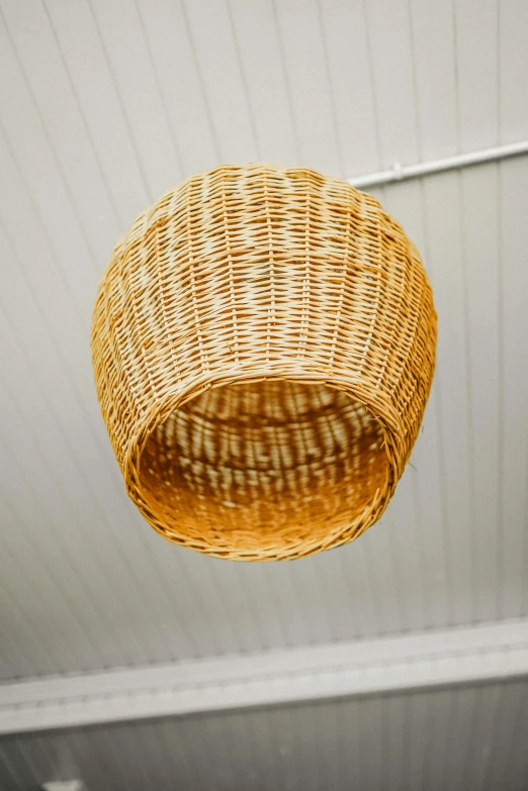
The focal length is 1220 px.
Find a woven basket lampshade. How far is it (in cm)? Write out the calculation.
Location: (262, 362)
Edge pixels: (253, 559), (271, 168)
Apparent span = √((271 - 253)² + (559 - 168)²) = 391 px
Actual span ≈ 42.0 cm
Depth = focal length · actual span / apparent span = 1220 · 42.0 / 391 = 131.0 cm
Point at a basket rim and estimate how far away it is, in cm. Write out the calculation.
Location: (259, 553)
Edge pixels: (125, 456), (397, 480)
Apparent span = √((397 - 125)² + (480 - 456)²) = 273 px
Actual span ≈ 28.6 cm
Depth = focal length · actual span / apparent span = 1220 · 28.6 / 273 = 127.8 cm
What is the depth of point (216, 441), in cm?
163.4
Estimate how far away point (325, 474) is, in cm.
156.9
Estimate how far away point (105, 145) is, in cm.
181.4
